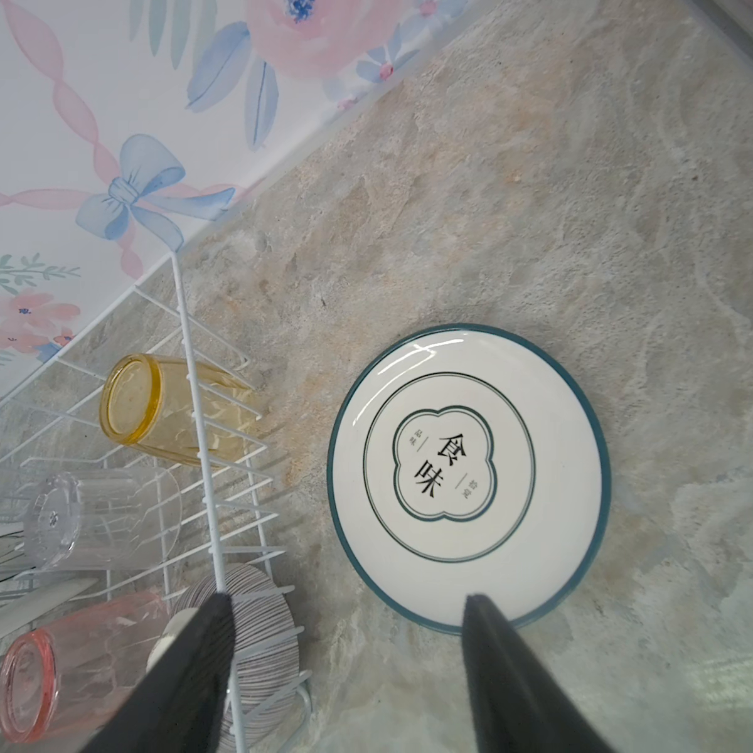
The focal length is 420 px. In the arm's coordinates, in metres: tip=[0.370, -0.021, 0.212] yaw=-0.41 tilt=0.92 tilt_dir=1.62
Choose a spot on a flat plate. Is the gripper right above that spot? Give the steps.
Flat plate: at (467, 481)
Spot straight below the gripper: (504, 559)
Gap right in the picture ~ -0.018 m
Gap up in the picture ~ 0.044 m
Picture right, in the arm's axes = (cos(yaw), sin(yaw)) = (cos(-0.41), sin(-0.41)) = (0.917, -0.399)
Picture up, in the arm's axes = (-sin(yaw), cos(yaw)) = (0.399, 0.917)
Move = gap right * picture right + gap up * picture up = -0.018 * (0.917, -0.399) + 0.044 * (0.399, 0.917) = (0.001, 0.048) m
New position = tip + move = (0.370, -0.021) + (0.001, 0.048) = (0.371, 0.027) m
Distance to move = sqrt(0.001**2 + 0.048**2) = 0.048 m
Lined up (within 0.02 m)? 0.048 >= 0.02, so no
